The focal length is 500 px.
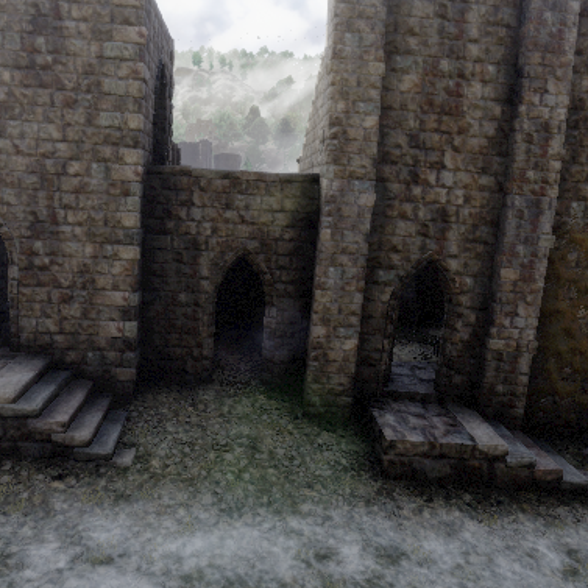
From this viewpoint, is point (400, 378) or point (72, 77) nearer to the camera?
point (72, 77)

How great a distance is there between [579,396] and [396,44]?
11353 mm

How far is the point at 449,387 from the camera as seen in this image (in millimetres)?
14773

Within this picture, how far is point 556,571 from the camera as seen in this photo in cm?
1092

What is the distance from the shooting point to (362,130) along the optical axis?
12.8 metres

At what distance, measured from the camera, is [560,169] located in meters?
13.4

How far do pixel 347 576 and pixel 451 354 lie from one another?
6847 mm

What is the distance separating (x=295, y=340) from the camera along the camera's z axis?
594 inches

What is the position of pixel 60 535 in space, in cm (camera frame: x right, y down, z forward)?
(-448, 457, 969)

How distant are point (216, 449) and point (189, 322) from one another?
3.85 m

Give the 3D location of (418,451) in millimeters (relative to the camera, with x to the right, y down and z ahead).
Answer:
(3013, 3785, 12559)

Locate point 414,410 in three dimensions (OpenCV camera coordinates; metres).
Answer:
(3.29, 3.17, 14.15)

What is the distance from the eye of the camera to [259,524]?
35.4ft

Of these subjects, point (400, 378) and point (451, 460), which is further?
point (400, 378)

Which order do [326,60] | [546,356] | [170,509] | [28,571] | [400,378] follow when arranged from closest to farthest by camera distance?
1. [28,571]
2. [170,509]
3. [326,60]
4. [546,356]
5. [400,378]

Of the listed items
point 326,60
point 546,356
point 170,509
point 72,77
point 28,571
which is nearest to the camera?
point 28,571

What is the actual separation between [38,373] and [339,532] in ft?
26.2

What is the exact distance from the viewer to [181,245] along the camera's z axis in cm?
1411

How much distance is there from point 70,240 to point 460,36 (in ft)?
37.7

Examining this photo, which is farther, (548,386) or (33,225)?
(548,386)

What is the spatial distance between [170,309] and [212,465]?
467cm

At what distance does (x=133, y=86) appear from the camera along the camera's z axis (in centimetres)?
1198

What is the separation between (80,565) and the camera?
9.24 meters
